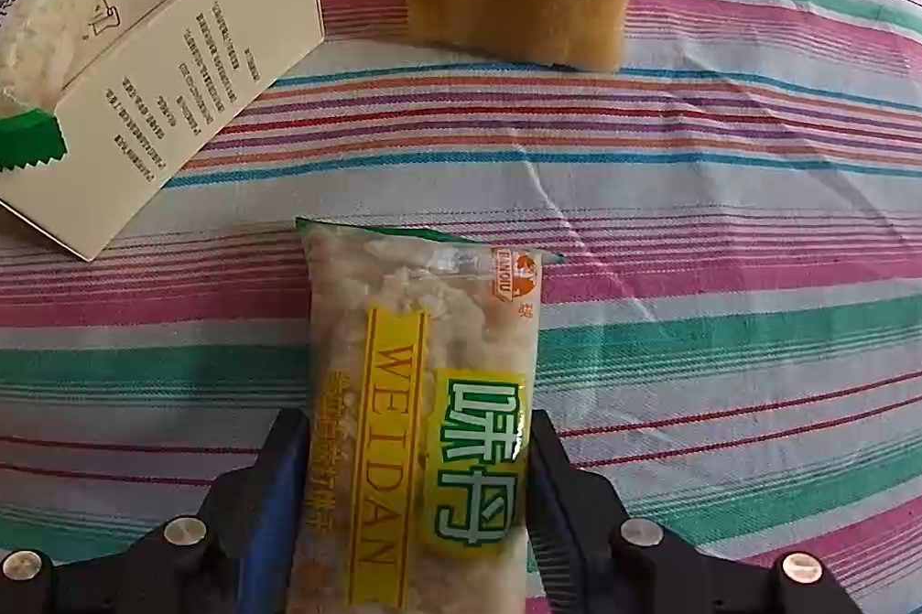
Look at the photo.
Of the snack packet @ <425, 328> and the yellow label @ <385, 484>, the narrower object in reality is the yellow label.
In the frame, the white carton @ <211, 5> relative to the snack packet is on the left.
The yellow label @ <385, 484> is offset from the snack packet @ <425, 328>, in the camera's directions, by 0.8 centimeters left, 2.9 centimeters down and 1.0 centimeters back.
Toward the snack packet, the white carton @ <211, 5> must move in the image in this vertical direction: down.
